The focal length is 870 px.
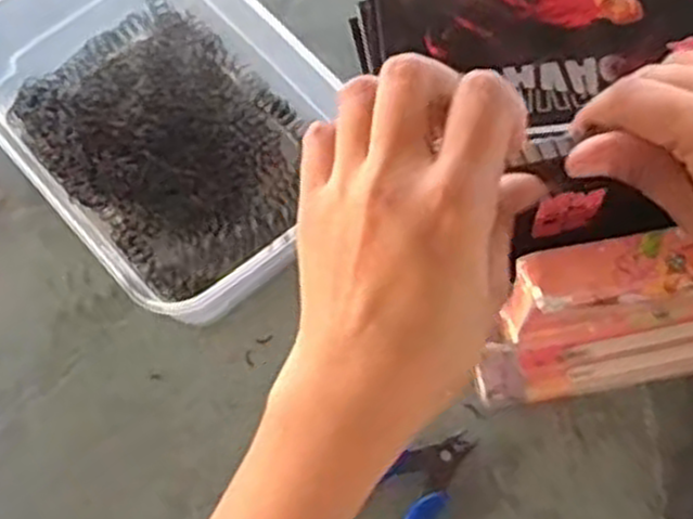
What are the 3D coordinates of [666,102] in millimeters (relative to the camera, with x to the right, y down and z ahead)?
(108, -53, 289)

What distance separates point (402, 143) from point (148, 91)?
1.007ft

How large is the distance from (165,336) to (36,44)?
0.205m

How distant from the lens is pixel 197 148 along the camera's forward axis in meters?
0.513

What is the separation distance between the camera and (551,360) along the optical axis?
449mm

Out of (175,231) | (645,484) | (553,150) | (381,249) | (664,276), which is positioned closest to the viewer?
(381,249)

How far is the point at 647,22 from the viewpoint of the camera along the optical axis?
51.3 centimetres

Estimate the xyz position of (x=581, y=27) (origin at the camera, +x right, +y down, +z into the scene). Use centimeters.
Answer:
(14.0, -13.7, 51.4)

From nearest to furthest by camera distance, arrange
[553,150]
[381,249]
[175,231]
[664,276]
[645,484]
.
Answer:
[381,249] → [553,150] → [664,276] → [645,484] → [175,231]

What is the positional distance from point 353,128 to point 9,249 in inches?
12.15

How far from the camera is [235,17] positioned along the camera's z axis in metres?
0.517

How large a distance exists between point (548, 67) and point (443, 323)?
29.3cm

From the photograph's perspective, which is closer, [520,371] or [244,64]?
[520,371]

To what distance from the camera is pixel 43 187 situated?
0.463 metres

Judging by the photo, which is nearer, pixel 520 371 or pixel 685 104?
pixel 685 104

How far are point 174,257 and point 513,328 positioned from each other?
0.643 ft

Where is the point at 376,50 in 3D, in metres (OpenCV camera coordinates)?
(0.019, -0.126, 0.530)

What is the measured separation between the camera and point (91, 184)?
0.508m

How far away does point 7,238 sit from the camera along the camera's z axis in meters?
0.522

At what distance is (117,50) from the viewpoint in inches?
22.38

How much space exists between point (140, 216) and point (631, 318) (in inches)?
10.96

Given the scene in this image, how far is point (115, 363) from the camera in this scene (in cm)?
49.3

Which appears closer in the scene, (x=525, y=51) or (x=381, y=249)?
(x=381, y=249)
